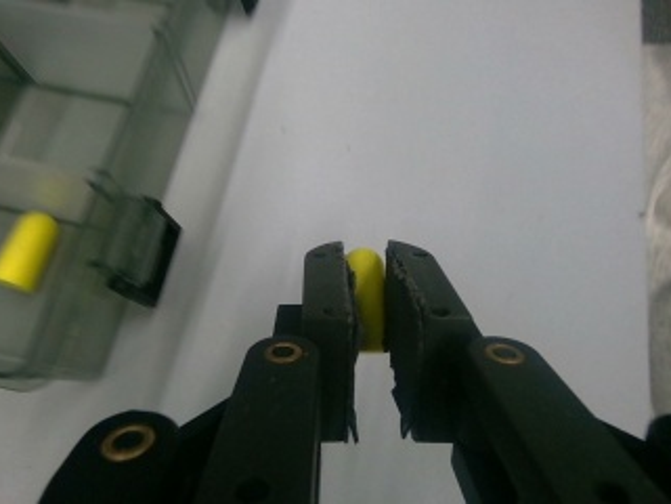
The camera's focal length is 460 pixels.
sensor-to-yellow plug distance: 138 mm.
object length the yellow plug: 25 mm.
